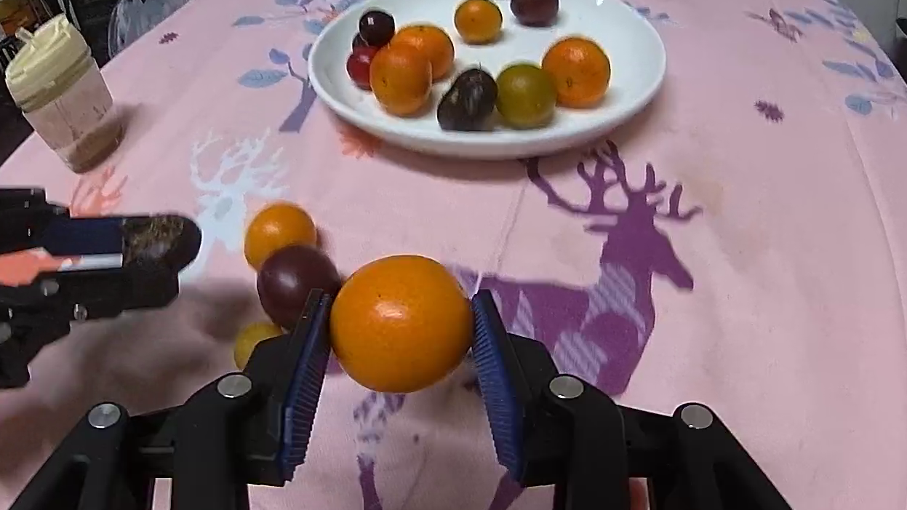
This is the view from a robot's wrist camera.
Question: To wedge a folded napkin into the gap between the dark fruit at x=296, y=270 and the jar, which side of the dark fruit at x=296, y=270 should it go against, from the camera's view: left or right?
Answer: left

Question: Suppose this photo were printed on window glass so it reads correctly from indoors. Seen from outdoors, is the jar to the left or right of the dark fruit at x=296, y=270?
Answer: right

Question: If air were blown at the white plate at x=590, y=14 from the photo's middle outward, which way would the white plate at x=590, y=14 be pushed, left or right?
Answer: right

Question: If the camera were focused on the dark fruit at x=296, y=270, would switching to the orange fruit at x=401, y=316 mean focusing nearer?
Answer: yes

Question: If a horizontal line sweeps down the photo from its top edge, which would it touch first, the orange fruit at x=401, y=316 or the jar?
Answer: the jar

